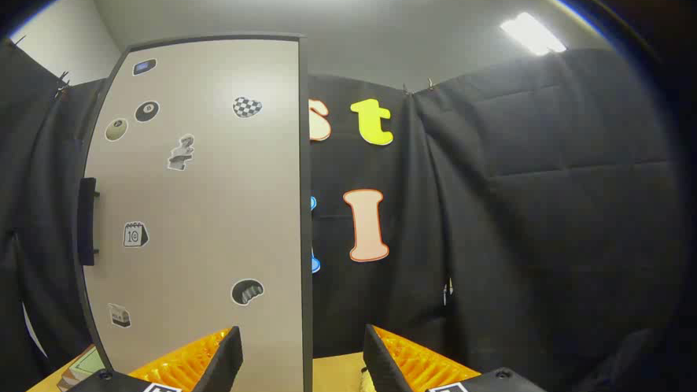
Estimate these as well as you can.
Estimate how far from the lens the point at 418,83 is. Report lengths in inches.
Approx. 50.8 inches
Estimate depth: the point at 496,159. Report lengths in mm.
Approx. 821 millimeters
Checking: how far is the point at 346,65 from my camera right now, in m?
Approx. 1.189 meters
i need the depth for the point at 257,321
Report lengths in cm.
Approx. 30.7 centimeters
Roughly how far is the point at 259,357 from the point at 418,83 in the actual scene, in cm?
Approx. 152.5 centimeters
